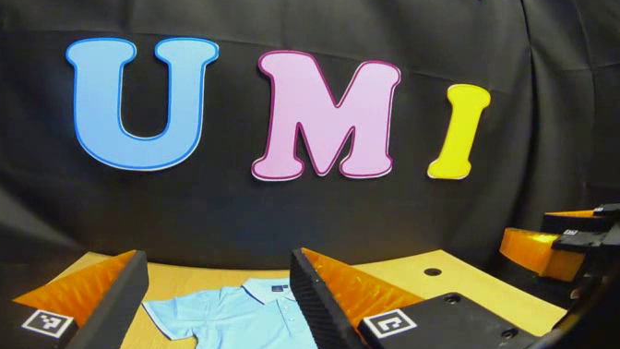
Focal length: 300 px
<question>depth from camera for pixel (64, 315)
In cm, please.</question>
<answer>6.6</answer>
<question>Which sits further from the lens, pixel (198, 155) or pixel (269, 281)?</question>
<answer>pixel (269, 281)</answer>
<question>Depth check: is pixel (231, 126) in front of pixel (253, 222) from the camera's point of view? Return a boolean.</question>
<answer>True</answer>
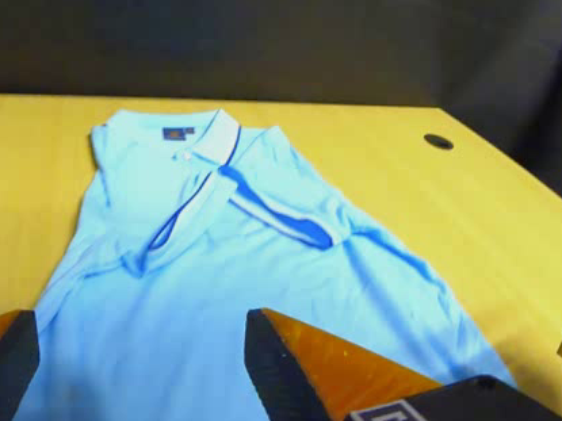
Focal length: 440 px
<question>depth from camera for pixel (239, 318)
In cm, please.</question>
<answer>30.7</answer>
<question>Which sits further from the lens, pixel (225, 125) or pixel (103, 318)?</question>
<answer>pixel (225, 125)</answer>
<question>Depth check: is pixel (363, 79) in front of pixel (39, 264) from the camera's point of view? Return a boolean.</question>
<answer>False</answer>
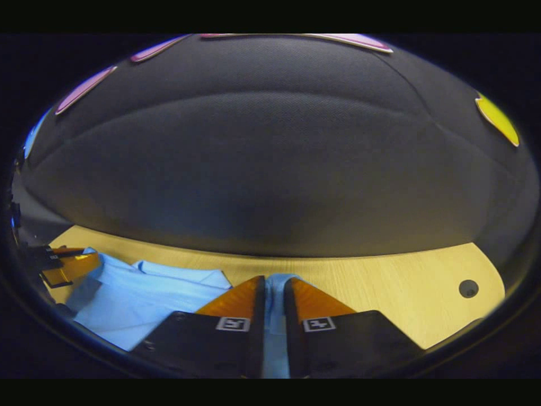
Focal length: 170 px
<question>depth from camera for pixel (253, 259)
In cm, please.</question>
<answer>27.7</answer>
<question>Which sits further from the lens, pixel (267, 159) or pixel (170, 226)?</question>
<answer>pixel (170, 226)</answer>
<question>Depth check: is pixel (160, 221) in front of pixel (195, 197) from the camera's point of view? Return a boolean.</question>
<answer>False</answer>
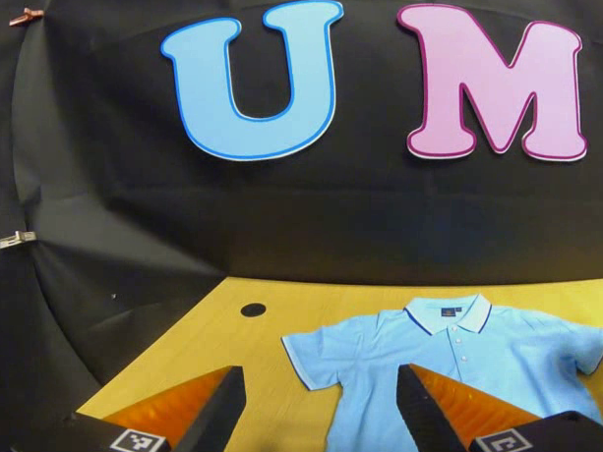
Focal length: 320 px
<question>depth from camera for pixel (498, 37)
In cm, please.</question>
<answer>35.0</answer>
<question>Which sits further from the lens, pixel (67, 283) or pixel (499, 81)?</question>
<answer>pixel (67, 283)</answer>
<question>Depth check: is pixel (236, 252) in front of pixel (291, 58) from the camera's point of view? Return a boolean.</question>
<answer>False</answer>
